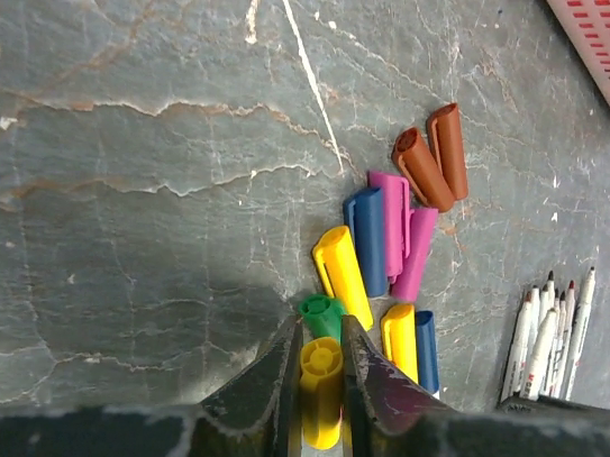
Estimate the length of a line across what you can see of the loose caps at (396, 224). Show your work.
Actual size ≈ 3.8 cm
Endpoints: (387, 173), (403, 262)
Size in the image = √((403 - 387)² + (262 - 173)²) = 90 px
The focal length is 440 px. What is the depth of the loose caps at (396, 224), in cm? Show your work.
Distance = focal length · actual size / size in the image = 440 · 3.8 / 90 = 18.6 cm
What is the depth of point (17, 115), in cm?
9.4
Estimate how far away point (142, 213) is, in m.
0.115
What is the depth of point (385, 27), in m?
0.165
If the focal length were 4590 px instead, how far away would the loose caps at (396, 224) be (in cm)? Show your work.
Distance = focal length · actual size / size in the image = 4590 · 3.8 / 90 = 193.8 cm
